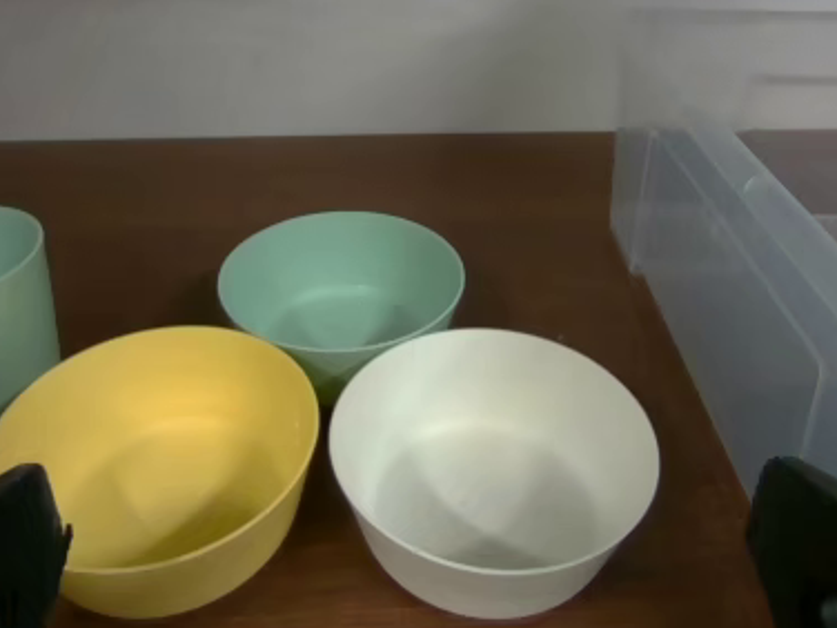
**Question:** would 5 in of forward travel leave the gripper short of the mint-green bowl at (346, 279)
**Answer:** yes

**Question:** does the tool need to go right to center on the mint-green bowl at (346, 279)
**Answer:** no

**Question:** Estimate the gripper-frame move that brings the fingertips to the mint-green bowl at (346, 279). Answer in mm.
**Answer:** left: 39, down: 129, forward: 294

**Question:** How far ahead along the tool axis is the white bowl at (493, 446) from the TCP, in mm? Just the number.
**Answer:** 176

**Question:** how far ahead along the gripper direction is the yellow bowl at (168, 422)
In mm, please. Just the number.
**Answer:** 183

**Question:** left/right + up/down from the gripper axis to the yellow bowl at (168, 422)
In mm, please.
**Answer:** left: 109, down: 141

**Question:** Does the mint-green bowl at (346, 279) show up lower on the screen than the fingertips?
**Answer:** no

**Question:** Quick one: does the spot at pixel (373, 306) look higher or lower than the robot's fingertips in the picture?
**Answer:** higher

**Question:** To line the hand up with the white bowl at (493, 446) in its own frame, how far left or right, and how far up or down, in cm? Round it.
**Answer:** right: 4, down: 15

